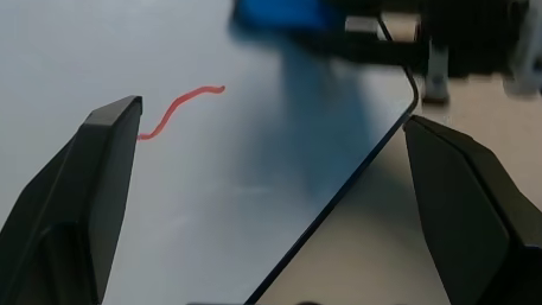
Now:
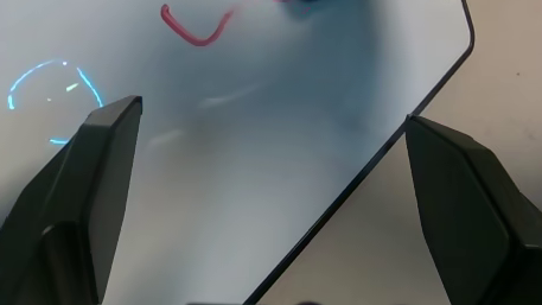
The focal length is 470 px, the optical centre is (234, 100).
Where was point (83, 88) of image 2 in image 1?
hidden
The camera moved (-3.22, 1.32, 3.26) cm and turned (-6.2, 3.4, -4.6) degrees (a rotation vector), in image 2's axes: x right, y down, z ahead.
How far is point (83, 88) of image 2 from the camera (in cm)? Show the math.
Same point in image 1: hidden, so can't triangulate
Estimated depth ≈ 16.2 cm
